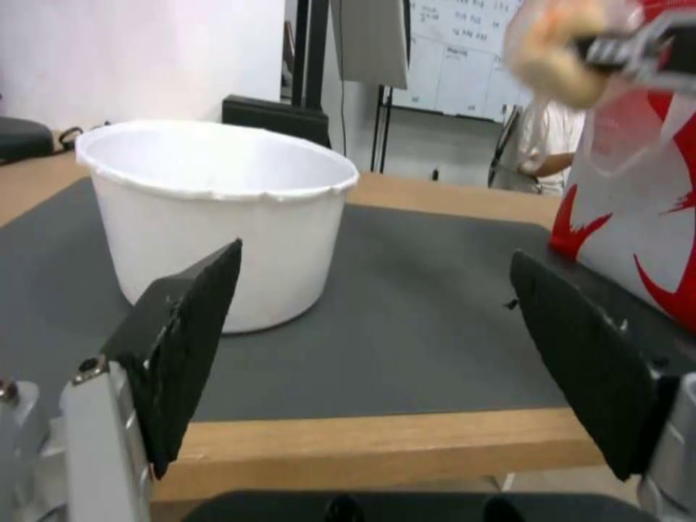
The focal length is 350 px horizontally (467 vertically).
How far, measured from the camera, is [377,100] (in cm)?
285.2

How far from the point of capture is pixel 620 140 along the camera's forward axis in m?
0.424

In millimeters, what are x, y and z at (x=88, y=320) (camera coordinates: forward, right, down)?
(283, -212, 35)

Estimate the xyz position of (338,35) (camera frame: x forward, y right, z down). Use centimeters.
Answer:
(188.9, -5.3, -91.5)

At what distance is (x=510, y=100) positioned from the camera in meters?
2.981

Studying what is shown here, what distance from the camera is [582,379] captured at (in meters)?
0.102

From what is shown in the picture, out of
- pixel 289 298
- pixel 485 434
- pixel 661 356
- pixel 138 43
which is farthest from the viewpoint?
pixel 138 43

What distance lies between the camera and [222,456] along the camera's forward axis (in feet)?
0.712

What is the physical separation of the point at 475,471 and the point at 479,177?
332.0cm

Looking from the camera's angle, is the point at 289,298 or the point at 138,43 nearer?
the point at 289,298

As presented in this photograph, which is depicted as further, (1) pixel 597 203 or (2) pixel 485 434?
(1) pixel 597 203

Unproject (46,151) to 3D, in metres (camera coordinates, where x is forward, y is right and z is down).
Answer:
(0.568, -0.496, -0.137)

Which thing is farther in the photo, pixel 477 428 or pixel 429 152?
pixel 429 152

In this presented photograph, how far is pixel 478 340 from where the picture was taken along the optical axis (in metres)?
0.366

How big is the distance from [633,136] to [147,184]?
1.658ft

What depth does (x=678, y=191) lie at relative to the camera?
37.8 cm

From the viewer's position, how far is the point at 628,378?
0.088 m

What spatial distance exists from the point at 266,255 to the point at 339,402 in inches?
4.07

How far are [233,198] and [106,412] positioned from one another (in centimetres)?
18.4

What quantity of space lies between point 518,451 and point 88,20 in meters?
0.881

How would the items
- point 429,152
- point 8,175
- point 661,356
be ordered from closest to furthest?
1. point 661,356
2. point 8,175
3. point 429,152

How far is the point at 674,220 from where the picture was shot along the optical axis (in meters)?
0.386

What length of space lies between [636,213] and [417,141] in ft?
9.057
